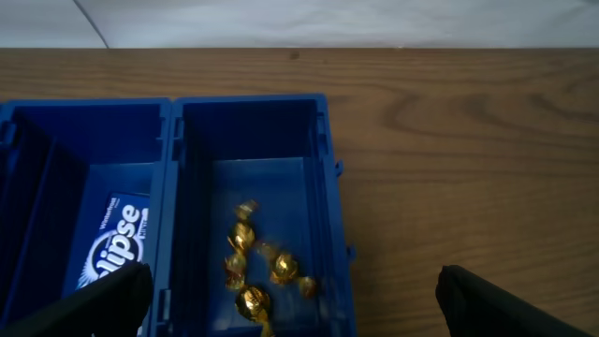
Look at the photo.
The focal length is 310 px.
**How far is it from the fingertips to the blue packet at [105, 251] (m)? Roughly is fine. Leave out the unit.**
0.14

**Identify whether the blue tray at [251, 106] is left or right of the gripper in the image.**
left

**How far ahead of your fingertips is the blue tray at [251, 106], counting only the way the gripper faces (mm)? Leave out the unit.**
125

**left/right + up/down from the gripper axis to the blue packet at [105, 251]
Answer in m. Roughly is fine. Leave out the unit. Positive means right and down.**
-0.12, 0.06

